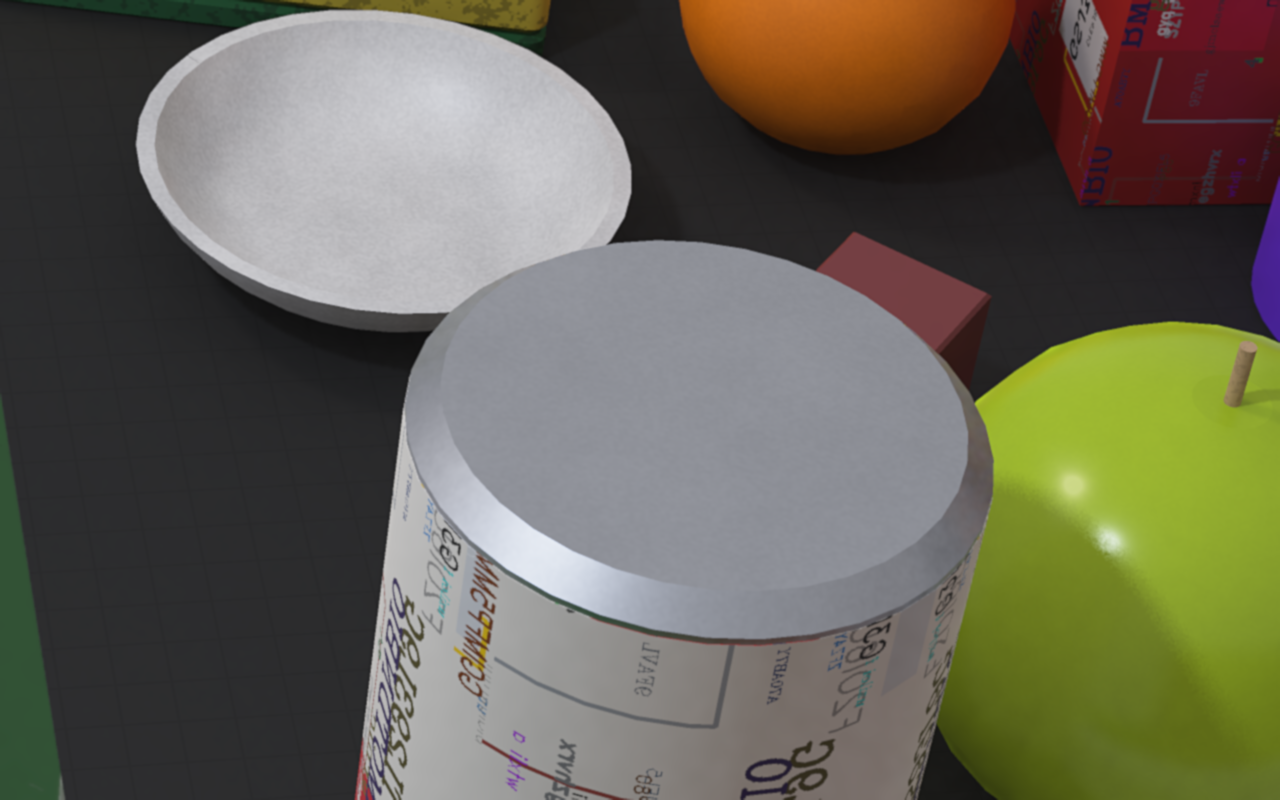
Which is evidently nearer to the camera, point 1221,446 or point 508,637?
point 508,637

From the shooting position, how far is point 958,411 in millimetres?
512

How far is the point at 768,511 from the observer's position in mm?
493

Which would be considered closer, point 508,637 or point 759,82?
point 508,637

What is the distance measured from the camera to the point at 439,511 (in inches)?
19.38

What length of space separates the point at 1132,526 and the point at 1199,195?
0.18 meters

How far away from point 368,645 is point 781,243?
0.13 metres

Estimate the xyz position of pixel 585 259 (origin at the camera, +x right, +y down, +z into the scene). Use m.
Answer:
(-0.007, -0.018, 0.525)

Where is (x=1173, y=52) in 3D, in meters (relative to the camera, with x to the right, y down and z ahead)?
(0.093, -0.061, 0.713)

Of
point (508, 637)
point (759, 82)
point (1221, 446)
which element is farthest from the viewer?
point (759, 82)

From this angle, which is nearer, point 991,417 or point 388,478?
point 991,417

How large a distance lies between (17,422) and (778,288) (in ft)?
0.57

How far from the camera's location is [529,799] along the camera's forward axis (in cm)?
50.4

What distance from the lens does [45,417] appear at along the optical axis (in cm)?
65.4

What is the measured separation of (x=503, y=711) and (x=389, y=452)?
0.541 feet

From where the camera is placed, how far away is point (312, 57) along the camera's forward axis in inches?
28.14

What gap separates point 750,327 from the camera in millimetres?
519

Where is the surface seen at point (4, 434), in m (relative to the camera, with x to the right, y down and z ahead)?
(-0.308, 0.017, 1.978)

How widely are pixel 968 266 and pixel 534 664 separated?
24.3cm

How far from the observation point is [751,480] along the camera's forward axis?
0.50 m

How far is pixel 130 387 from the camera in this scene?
662mm

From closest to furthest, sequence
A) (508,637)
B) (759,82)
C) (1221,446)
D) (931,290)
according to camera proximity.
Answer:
(508,637) < (1221,446) < (931,290) < (759,82)

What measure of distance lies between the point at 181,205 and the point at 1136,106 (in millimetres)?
170
